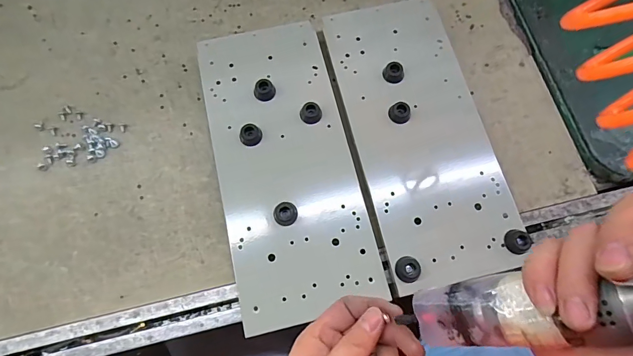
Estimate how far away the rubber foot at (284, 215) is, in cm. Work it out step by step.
Edge pixels: (273, 214), (298, 214)
True span: about 2.6 cm
Apparent span = 298 - 273 = 25 px
Focal length: about 380 px
Depth = focal length * true span / apparent span = 380 * 2.6 / 25 = 39.5 cm
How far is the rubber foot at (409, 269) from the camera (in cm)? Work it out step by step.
Edge pixels: (407, 256), (407, 283)
True span: about 2.7 cm
Apparent span = 283 - 256 = 27 px
Depth = focal length * true span / apparent span = 380 * 2.7 / 27 = 38.0 cm
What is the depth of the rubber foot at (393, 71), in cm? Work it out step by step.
Edge pixels: (393, 61), (393, 83)
True span: about 2.6 cm
Apparent span = 83 - 61 = 22 px
Depth = focal length * true span / apparent span = 380 * 2.6 / 22 = 44.9 cm
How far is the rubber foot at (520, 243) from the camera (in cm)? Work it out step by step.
Edge pixels: (503, 242), (532, 242)
True span: about 3.0 cm
Apparent span = 532 - 503 = 29 px
Depth = focal length * true span / apparent span = 380 * 3.0 / 29 = 39.3 cm
